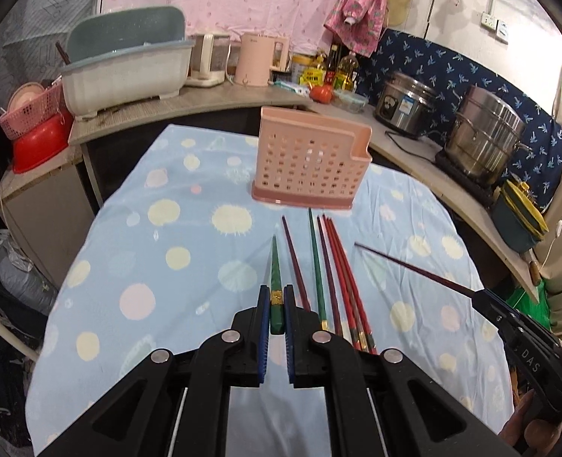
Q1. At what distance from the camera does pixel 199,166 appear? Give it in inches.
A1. Close to 16.4 in.

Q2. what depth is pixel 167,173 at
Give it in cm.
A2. Close to 38.6 cm.

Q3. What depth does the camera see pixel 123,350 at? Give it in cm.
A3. That's 17.3 cm.

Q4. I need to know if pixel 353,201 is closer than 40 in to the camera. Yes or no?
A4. yes

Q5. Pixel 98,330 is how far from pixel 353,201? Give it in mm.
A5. approx 458 mm

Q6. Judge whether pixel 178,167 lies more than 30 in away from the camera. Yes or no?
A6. no

